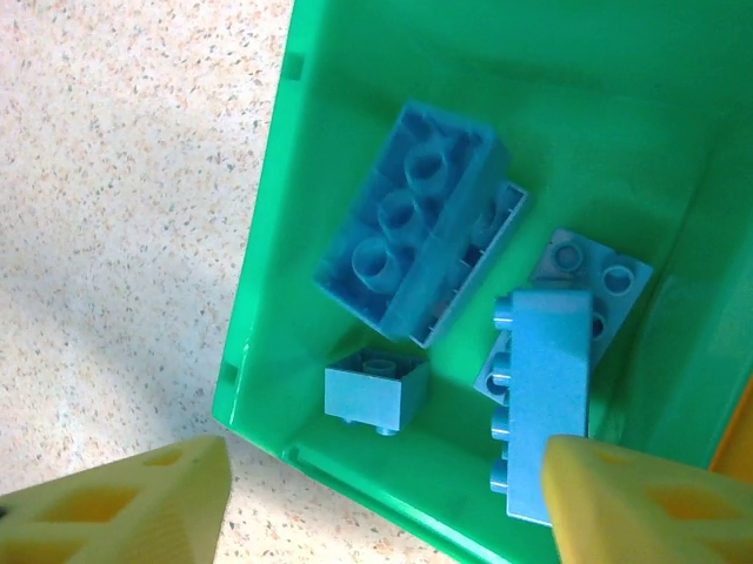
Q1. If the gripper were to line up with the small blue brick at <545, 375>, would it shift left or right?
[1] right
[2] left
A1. 1

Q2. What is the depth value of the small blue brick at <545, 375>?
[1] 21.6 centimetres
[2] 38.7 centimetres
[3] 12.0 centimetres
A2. 3

